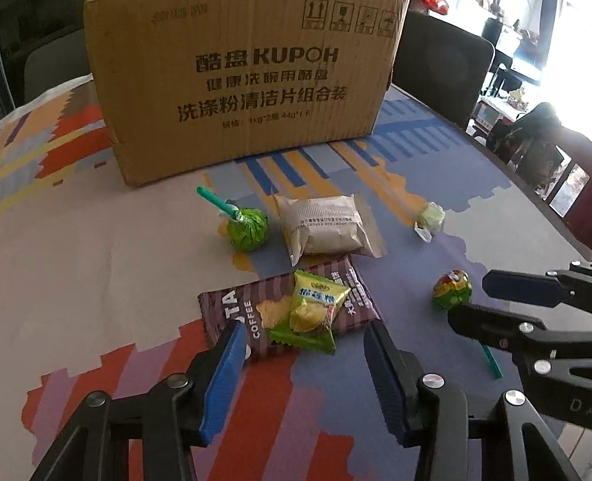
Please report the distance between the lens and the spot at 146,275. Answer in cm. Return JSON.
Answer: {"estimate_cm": 16}
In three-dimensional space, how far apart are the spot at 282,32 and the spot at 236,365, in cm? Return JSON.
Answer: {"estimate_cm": 19}
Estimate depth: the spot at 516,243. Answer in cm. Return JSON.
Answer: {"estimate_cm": 21}
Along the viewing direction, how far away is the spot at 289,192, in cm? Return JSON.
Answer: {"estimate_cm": 22}
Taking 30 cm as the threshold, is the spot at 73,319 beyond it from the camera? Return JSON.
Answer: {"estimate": false}
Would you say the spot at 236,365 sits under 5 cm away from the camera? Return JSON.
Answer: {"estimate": false}
